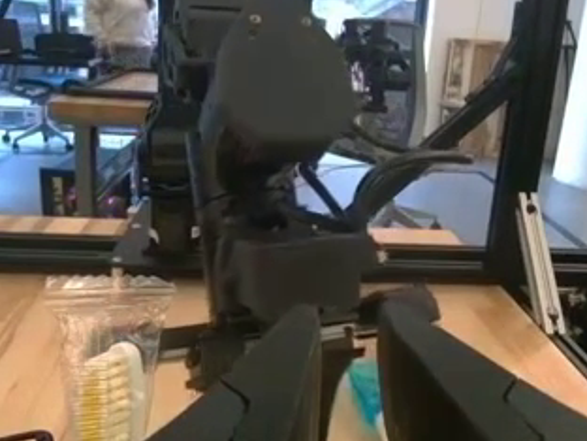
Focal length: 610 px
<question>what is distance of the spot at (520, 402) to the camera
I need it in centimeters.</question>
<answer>approx. 7 cm</answer>
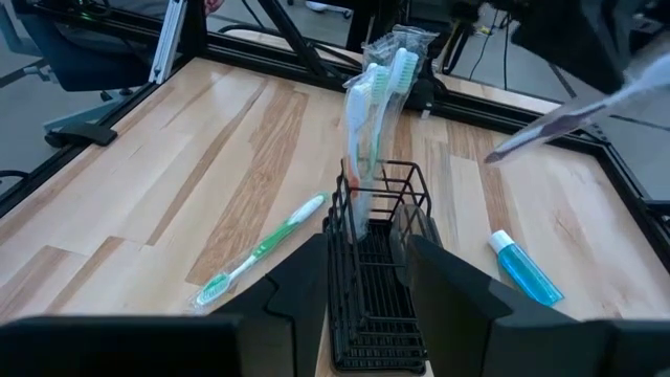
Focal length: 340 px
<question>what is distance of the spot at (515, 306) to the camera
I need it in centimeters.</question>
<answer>approx. 6 cm</answer>
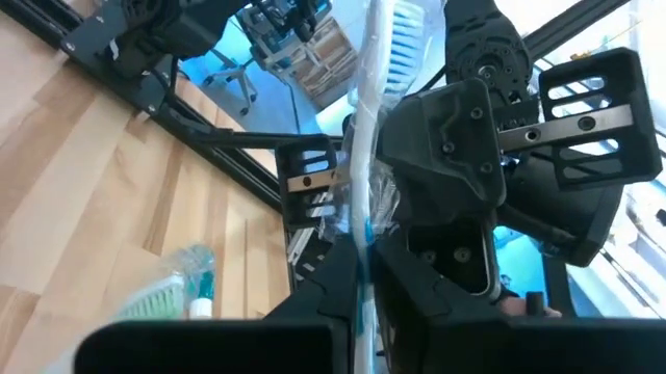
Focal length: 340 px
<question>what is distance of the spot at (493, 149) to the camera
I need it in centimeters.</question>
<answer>approx. 15 cm</answer>
